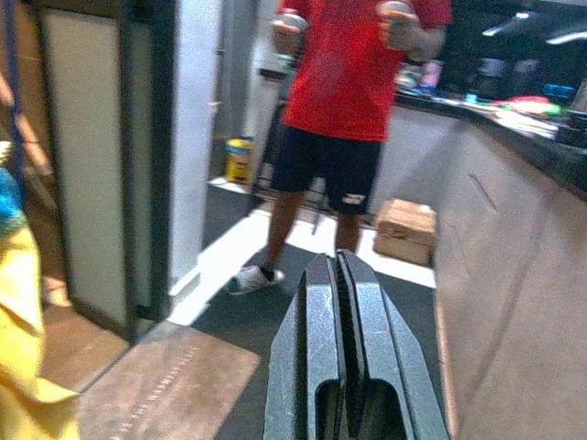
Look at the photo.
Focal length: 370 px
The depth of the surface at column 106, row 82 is 0.915 m.
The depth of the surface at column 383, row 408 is 0.072 m.
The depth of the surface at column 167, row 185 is 1.106 m.
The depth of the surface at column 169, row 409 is 1.016 m.
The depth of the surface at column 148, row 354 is 1.167 m.
